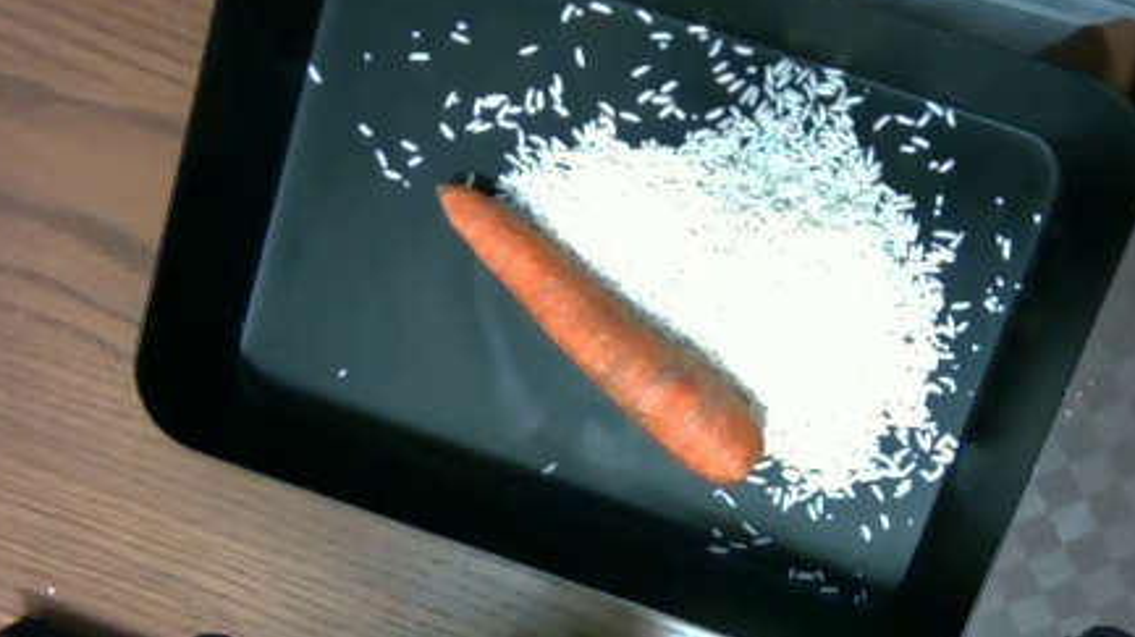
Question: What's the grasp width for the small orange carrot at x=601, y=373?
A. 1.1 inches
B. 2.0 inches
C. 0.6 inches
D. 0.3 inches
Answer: A

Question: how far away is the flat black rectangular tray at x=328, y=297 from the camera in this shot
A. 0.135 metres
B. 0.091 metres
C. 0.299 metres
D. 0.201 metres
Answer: C

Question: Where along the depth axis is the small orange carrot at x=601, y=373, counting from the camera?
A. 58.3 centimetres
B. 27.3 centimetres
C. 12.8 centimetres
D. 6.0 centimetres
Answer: B

